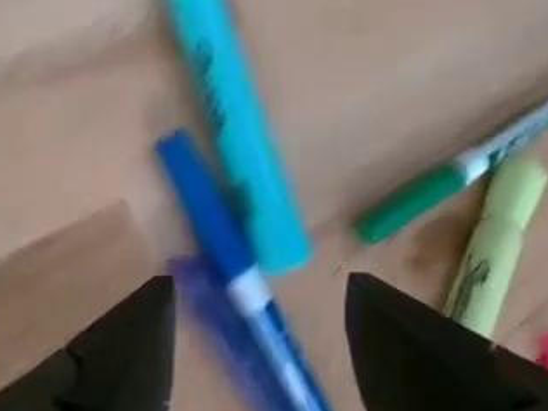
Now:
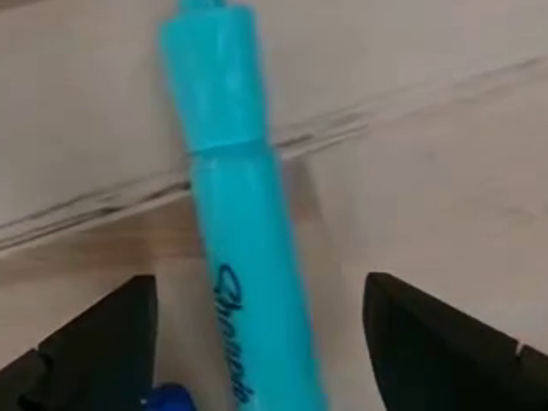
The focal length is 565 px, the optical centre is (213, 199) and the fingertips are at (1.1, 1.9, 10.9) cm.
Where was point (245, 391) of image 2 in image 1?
[221, 121]
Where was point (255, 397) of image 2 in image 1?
[228, 122]
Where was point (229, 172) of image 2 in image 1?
out of view
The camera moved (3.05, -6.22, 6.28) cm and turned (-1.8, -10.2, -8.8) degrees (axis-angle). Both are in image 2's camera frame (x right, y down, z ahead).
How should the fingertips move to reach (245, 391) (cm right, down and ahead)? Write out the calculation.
In image 1: (221, 121)
Lens distortion: small
Without the rotation = (221, 121) rotated by (1.8, 10.2, 8.8) degrees = (337, 111)
Parallax in y = 111 - 391 = -280 px
Pixels from centre = 111 - 199 = -88 px
Depth = (focal length * move down - pixels from centre * move ahead) / parallax = (565 * (-6.22) - (-88) * 6.28) / (-280) = (-3514.3 - (-552.64)) / (-280) = -2961.66 / (-280) = 10.6 cm
Right of the camera = (x - centre x) * depth / focal length = (245 - 213) * 10.6 / 565 = 0.6 cm
Down from the camera = (y - centre y) * depth / focal length = (391 - 199) * 10.6 / 565 = 3.6 cm
Offset = (right, down, depth) - fingertips = (0.6, 3.6, 10.6) - (1.1, 1.9, 10.9) = (-0.5, 1.7, -0.3) cm
Would closing now pinch that exact spot? maybe
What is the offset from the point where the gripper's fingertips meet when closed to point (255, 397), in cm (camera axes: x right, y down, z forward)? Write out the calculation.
In image 1: (228, 122)
Lens distortion: small
Without the rotation = (228, 122) rotated by (1.8, 10.2, 8.8) degrees = (344, 113)
Parallax in y = 113 - 397 = -284 px
Pixels from centre = 113 - 199 = -86 px
Depth = (focal length * move down - pixels from centre * move ahead) / parallax = (565 * (-6.22) - (-86) * 6.28) / (-284) = (-3514.3 - (-540.08)) / (-284) = -2974.22 / (-284) = 10.5 cm
Right of the camera = (x - centre x) * depth / focal length = (255 - 213) * 10.5 / 565 = 0.8 cm
Down from the camera = (y - centre y) * depth / focal length = (397 - 199) * 10.5 / 565 = 3.7 cm
Offset = (right, down, depth) - fingertips = (0.8, 3.7, 10.5) - (1.1, 1.9, 10.9) = (-0.3, 1.8, -0.4) cm
Would closing now pinch that exact spot? maybe
